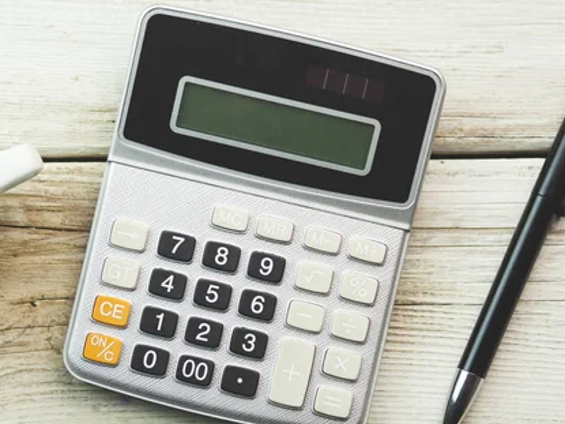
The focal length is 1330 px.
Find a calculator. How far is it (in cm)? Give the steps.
Pixel: (252, 224)
Endpoints: (207, 412), (297, 36)
Size in the image = sqrt((297 - 207)^2 + (412 - 36)^2) = 387 px
Physical size: about 13.1 cm
Distance from the camera = focal length * physical size / size in the image = 1330 * 13.1 / 387 = 45.0 cm
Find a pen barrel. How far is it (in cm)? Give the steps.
Pixel: (508, 285)
Endpoints: (471, 372), (545, 198)
Size in the image = sqrt((545 - 471)^2 + (372 - 198)^2) = 189 px
Physical size: about 6.6 cm
Distance from the camera = focal length * physical size / size in the image = 1330 * 6.6 / 189 = 46.4 cm
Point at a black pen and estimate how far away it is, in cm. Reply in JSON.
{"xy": [534, 229], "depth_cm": 46.3}
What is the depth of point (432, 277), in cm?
47.0
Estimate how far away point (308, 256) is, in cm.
45.0
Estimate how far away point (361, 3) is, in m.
0.478
